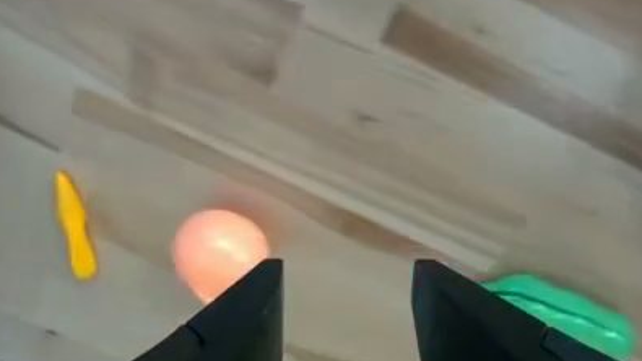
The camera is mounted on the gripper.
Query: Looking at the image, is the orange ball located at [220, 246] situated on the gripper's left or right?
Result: Left.
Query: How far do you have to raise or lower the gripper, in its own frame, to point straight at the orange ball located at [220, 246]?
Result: Down: 2.4 in.
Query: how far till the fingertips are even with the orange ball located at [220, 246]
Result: 5.9 in.
